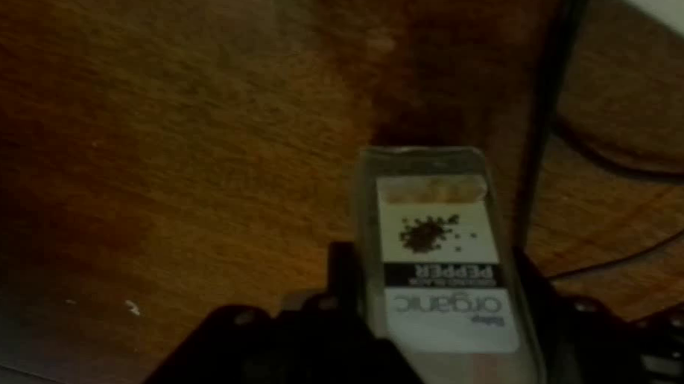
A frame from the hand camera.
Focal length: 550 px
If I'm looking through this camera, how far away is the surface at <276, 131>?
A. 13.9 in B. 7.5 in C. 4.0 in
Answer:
B
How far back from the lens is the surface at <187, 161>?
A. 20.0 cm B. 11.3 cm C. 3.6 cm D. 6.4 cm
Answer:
A
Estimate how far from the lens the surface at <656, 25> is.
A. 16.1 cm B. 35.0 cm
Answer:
A
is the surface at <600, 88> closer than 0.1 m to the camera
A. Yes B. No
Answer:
B
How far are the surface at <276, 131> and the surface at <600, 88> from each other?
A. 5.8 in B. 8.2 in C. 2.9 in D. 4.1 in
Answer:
D
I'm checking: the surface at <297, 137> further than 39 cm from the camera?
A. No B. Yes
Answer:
A
